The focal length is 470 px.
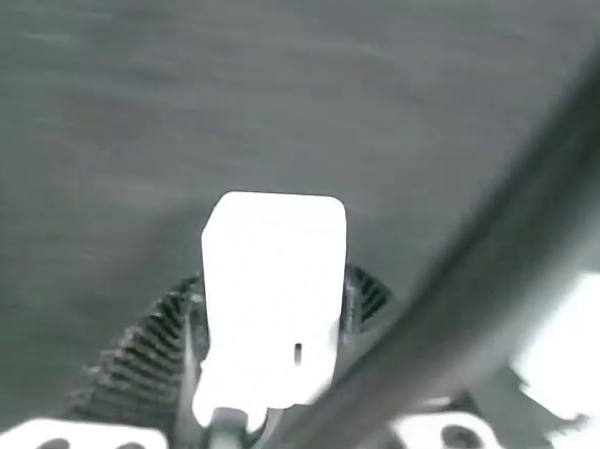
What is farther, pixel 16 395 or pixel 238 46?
pixel 16 395

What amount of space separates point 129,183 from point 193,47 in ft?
0.137

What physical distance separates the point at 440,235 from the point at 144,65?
0.348 feet

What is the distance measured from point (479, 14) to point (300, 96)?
56 millimetres

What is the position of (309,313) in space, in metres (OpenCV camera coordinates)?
(0.002, 0.022, 0.116)

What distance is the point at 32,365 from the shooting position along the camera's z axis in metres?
0.149

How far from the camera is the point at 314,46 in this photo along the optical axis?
129 mm

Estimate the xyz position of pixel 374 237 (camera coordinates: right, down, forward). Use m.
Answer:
(0.025, 0.004, 0.156)

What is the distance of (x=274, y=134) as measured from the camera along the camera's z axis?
13.6cm

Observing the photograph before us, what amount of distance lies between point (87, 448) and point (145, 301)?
0.263 feet

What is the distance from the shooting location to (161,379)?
0.088m

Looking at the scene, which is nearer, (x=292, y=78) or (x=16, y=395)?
(x=292, y=78)

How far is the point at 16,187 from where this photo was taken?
0.128 m

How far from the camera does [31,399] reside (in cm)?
15.4

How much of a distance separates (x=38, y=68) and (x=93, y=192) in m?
0.035

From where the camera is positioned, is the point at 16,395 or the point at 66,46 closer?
the point at 66,46

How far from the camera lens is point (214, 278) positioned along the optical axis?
110 millimetres

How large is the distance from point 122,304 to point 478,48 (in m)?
0.132

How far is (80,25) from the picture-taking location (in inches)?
4.59

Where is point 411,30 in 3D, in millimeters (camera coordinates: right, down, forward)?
(31, -54, 133)

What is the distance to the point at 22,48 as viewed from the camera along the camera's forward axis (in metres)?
0.116
